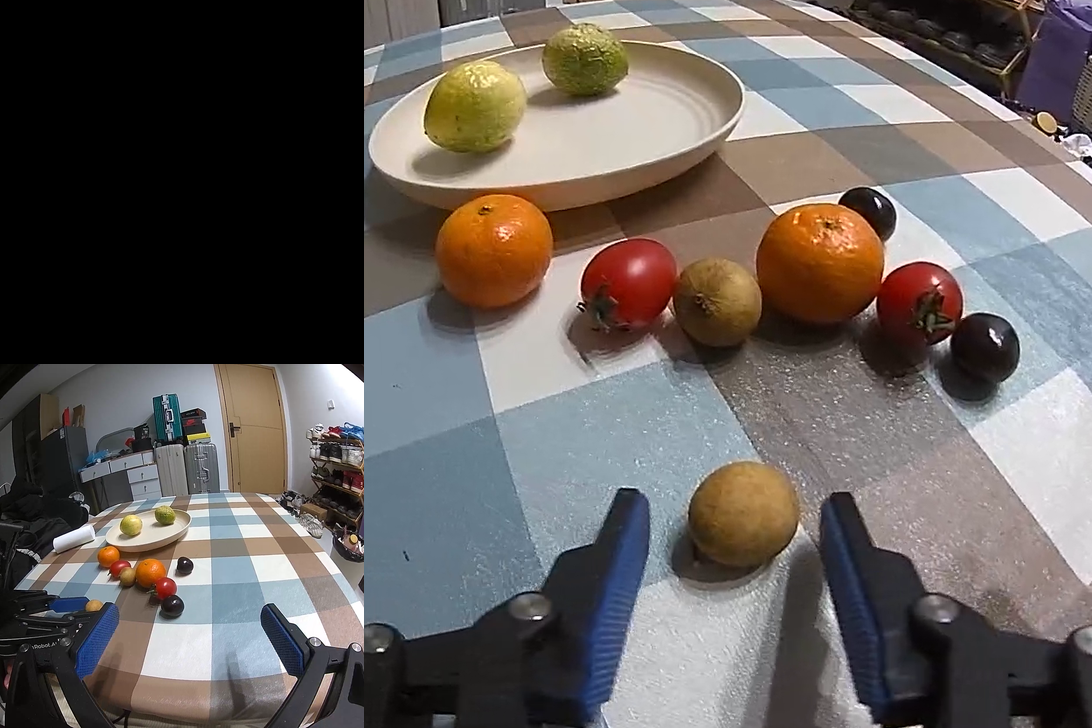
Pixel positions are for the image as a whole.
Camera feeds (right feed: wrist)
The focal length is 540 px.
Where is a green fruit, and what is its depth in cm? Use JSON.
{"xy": [584, 60], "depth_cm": 26.4}
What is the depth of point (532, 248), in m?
0.165
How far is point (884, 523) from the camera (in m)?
0.140
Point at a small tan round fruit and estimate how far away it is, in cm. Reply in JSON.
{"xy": [744, 515], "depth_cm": 11.6}
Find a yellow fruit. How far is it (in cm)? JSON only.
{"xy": [475, 106], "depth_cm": 20.7}
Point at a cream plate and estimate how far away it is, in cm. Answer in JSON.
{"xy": [652, 124], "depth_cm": 27.1}
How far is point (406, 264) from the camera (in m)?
0.191
